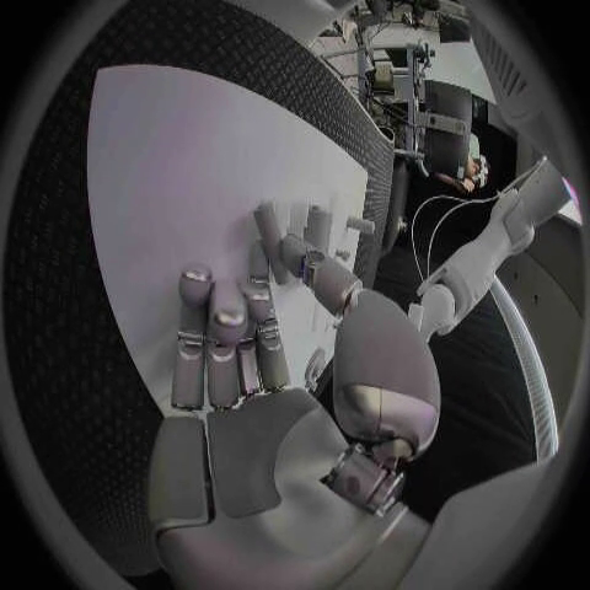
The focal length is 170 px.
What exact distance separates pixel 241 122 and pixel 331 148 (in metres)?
0.125

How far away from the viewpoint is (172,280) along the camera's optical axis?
8.5 cm

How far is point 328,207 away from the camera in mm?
195

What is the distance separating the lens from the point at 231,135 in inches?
3.33

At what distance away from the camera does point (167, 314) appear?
0.087m

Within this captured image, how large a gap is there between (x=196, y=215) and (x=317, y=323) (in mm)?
229

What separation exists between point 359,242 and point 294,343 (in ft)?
0.775

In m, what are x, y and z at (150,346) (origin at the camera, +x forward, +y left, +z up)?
(0.081, 0.091, -0.027)

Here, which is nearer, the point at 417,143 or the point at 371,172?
the point at 371,172

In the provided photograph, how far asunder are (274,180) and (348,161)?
0.153 metres

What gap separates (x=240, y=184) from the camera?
0.102 m

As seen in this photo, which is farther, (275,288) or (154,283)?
(275,288)

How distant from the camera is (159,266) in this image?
77 millimetres

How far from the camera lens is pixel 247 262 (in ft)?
0.420

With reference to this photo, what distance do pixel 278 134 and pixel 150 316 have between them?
14.0 cm

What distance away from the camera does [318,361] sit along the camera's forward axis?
31.4 centimetres

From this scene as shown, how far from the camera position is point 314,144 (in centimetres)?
14.3

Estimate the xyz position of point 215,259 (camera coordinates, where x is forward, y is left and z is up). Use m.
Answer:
(0.105, 0.052, 0.019)

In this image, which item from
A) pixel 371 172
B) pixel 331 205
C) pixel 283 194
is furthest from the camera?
pixel 371 172

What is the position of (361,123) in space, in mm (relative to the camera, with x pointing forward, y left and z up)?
(218, -126, 244)

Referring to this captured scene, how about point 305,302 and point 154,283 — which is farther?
point 305,302

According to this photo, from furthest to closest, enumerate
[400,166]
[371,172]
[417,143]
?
[400,166] > [417,143] > [371,172]

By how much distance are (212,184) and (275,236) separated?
5.4 centimetres
